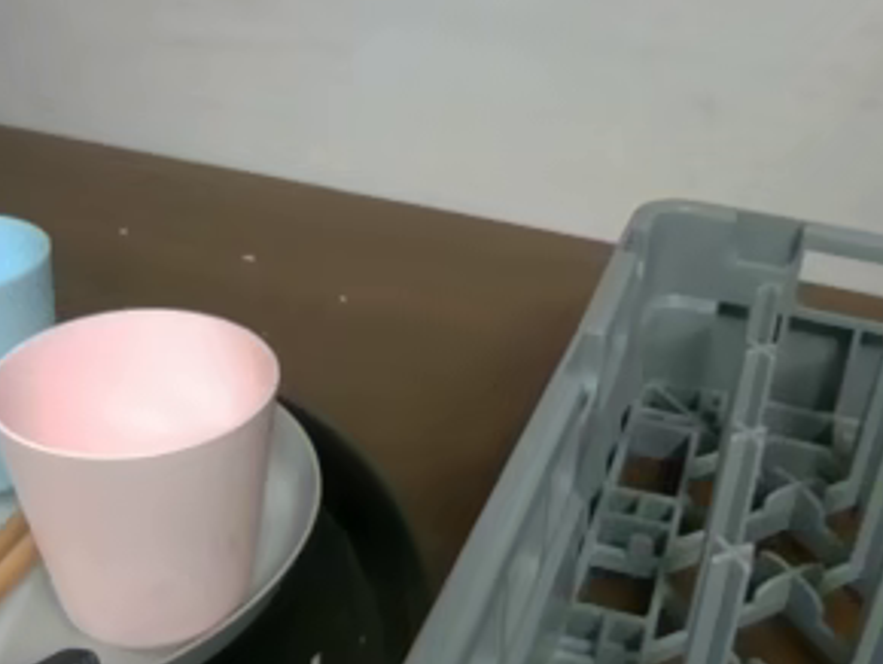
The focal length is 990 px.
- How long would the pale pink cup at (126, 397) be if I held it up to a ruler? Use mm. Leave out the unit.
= 101
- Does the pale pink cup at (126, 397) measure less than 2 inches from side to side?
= Nope
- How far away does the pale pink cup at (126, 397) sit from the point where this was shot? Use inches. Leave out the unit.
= 12.4
